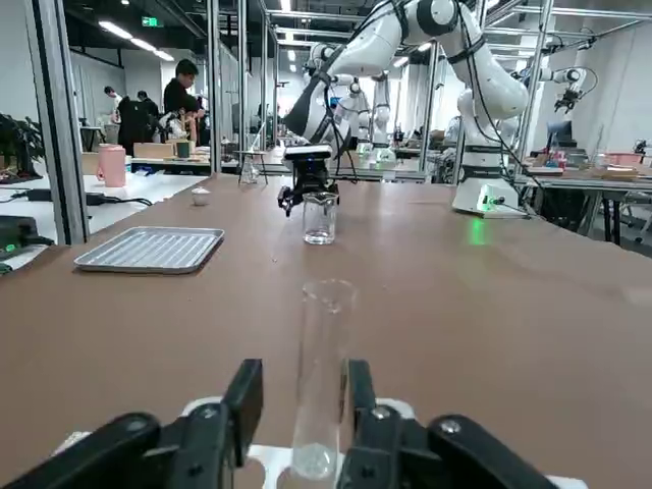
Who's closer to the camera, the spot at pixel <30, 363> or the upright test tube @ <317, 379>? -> the upright test tube @ <317, 379>
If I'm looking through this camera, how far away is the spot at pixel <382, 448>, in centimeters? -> 8.9 cm
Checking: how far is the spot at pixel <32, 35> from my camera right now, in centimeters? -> 62.0 cm
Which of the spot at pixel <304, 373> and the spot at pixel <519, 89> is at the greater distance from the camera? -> the spot at pixel <519, 89>
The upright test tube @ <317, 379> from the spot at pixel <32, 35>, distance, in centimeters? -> 77.0 cm
